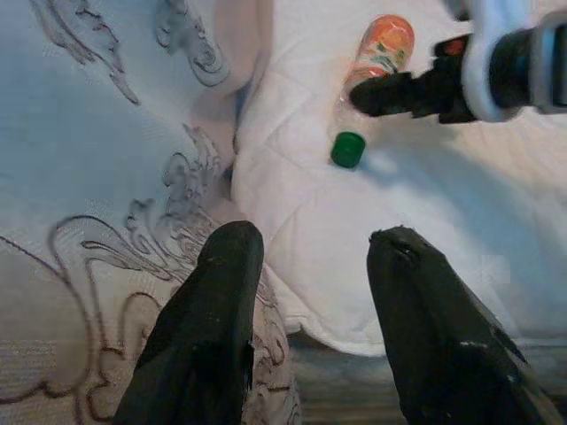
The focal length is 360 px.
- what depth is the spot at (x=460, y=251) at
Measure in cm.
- 29.8 cm
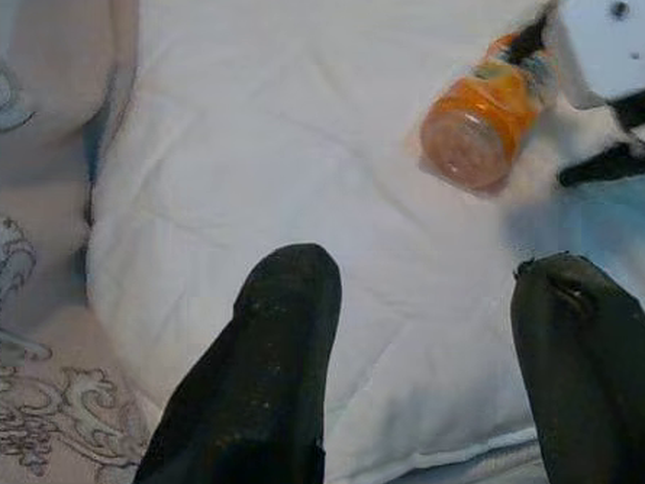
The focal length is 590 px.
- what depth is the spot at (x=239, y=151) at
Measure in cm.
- 39.5 cm
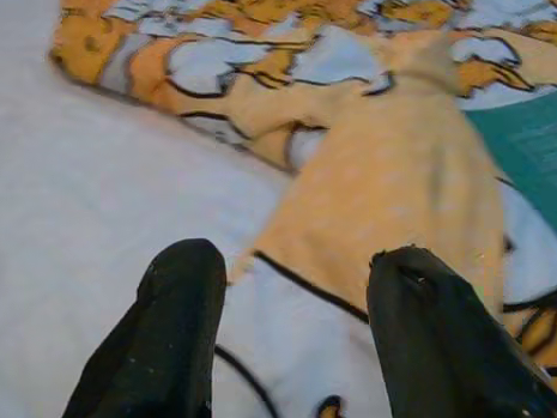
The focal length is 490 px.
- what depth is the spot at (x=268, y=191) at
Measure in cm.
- 41.6 cm
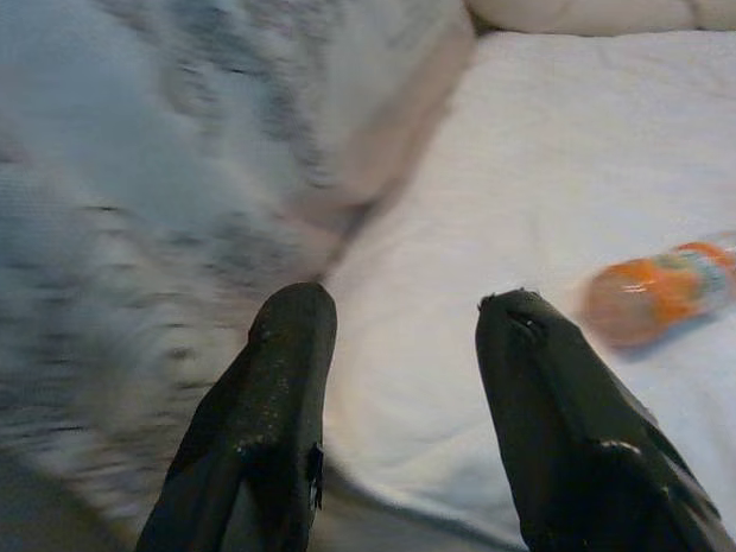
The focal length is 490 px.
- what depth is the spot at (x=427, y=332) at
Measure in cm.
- 37.7 cm
